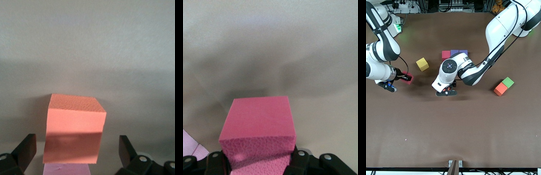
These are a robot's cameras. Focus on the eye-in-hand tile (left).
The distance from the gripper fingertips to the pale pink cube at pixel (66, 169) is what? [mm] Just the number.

49

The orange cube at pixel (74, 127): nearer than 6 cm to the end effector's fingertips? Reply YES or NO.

YES

